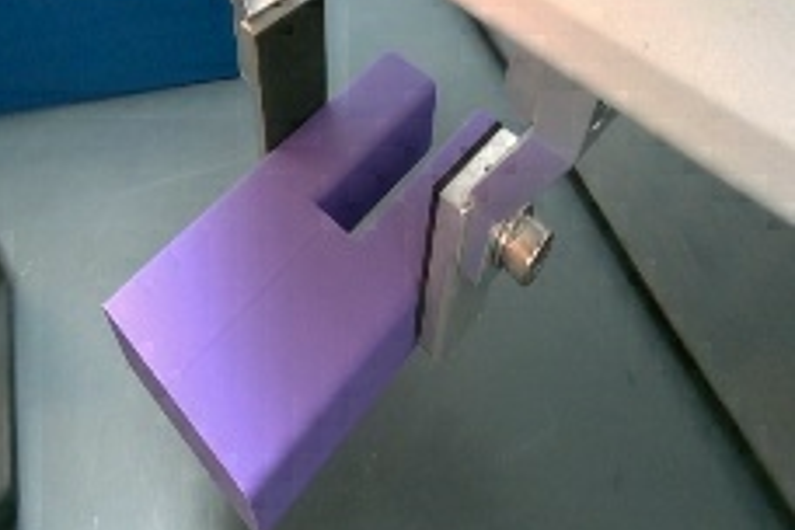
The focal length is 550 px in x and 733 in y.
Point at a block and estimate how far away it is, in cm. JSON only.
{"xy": [273, 326], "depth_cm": 12.4}
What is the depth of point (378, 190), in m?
0.164
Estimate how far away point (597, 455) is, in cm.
19.9
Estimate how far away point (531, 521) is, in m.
0.187
